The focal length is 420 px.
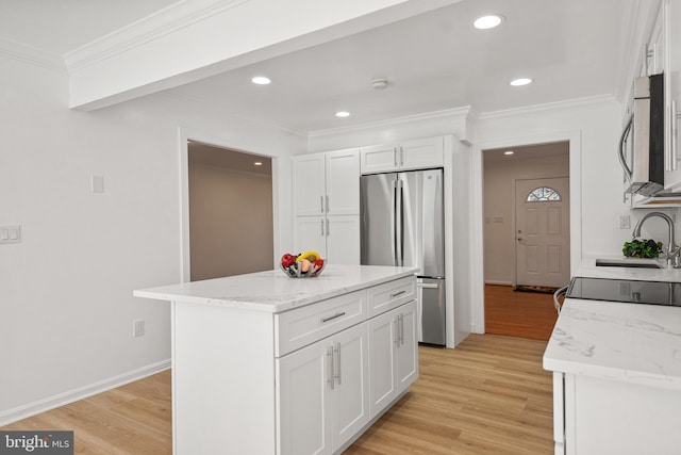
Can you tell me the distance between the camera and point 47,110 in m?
2.85

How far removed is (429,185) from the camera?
4164 millimetres

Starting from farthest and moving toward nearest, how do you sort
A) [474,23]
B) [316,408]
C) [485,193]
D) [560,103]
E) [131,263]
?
1. [485,193]
2. [560,103]
3. [131,263]
4. [474,23]
5. [316,408]

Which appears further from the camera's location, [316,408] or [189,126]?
[189,126]

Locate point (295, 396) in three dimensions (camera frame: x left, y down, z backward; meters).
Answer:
(0.19, 0.73, -1.81)

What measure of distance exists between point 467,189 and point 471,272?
36.0 inches

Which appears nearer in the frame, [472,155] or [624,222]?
[624,222]

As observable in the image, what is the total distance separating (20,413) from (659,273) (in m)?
4.12

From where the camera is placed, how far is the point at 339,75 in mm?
3301

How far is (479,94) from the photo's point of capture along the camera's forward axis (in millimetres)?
3820

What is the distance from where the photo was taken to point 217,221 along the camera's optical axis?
7.91 metres

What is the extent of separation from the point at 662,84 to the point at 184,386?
88.5 inches

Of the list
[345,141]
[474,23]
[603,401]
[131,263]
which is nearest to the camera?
[603,401]

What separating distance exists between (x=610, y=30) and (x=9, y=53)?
3.73 meters

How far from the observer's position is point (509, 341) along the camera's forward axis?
4.30 meters

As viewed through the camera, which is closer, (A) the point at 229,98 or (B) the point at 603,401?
(B) the point at 603,401

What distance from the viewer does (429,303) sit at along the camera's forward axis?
13.8ft

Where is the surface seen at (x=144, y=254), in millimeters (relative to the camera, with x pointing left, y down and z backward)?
(1600, 217, -3430)

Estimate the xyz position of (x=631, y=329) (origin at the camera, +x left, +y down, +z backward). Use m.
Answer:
(-0.86, 0.30, -1.24)

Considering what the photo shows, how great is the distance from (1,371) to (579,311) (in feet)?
10.5

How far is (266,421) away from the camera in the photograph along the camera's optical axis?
5.78 feet

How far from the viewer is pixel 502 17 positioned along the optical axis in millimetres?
2379

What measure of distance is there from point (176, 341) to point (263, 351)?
0.56 meters
